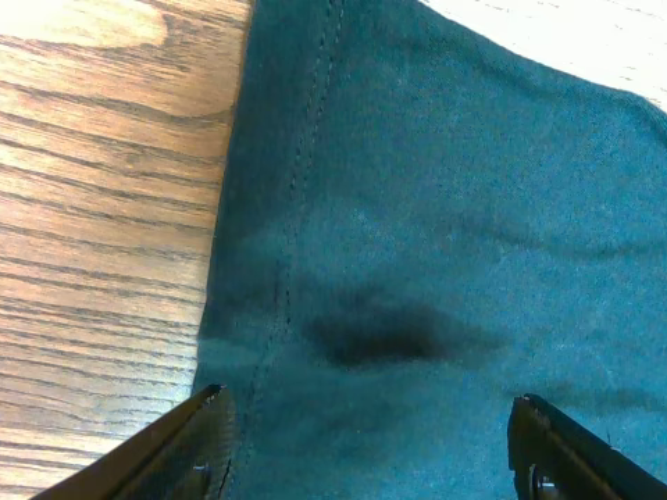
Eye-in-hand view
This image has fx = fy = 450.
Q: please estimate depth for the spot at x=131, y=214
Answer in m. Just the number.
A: 0.128
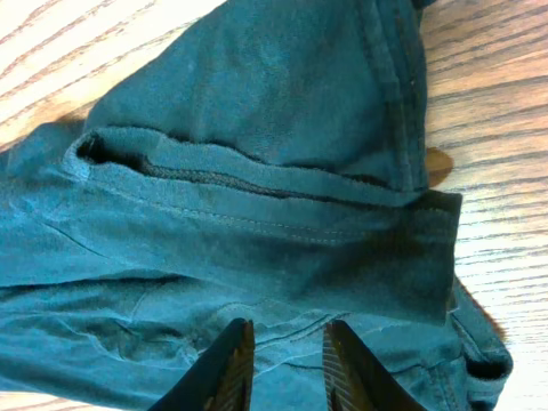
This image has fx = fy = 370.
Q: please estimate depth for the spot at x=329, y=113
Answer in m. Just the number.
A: 0.109
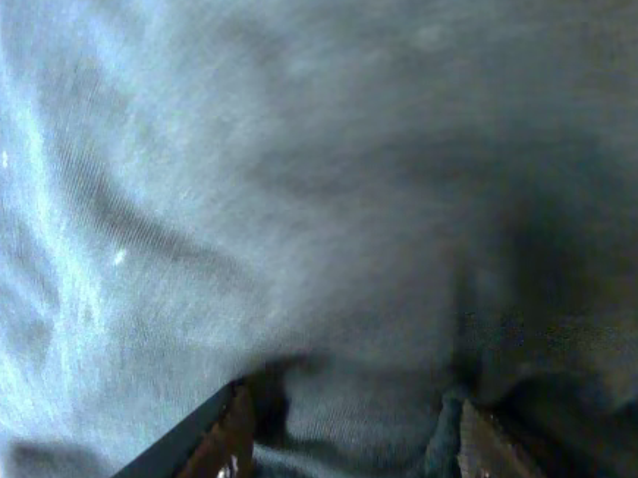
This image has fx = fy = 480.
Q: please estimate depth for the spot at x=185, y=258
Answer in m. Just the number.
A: 0.097
